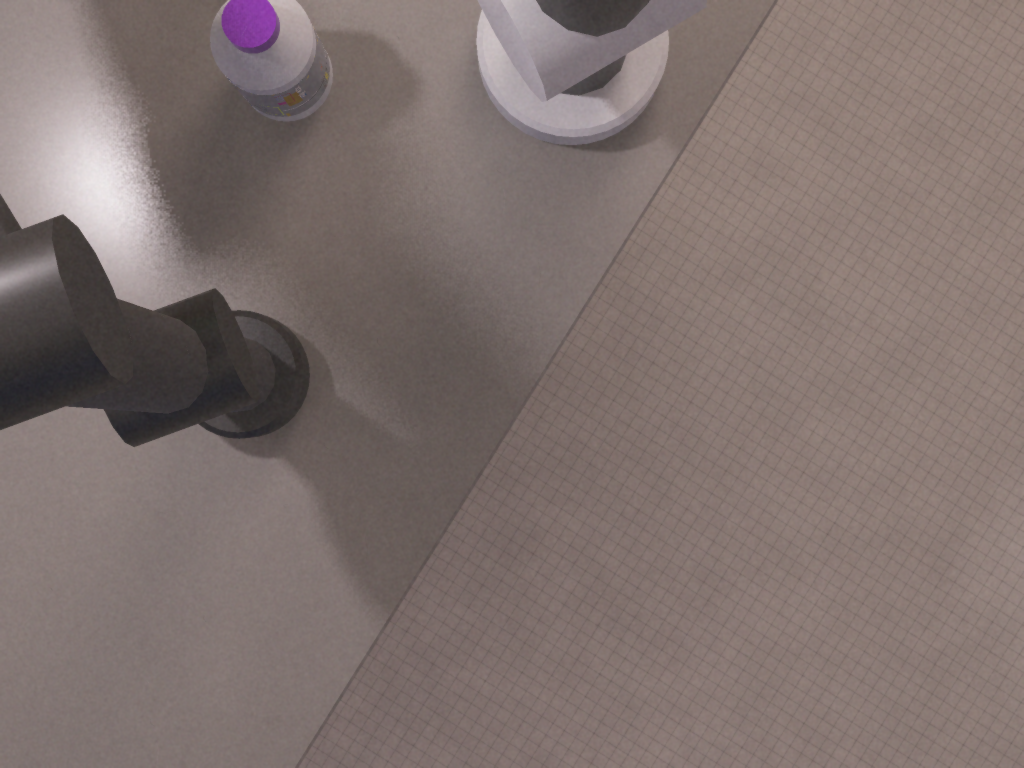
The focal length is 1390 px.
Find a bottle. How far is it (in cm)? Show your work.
Location: (272, 57)
Edge pixels: (227, 78), (316, 33)
Size in the image = √((316 − 227)² + (78 − 33)²) = 100 px
Actual size ≈ 5.7 cm
Distance from the camera = focal length × actual size / size in the image = 1390 × 5.7 / 100 = 79.2 cm
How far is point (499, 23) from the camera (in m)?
0.74
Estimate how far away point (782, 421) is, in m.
1.58
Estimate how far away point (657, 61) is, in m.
0.85
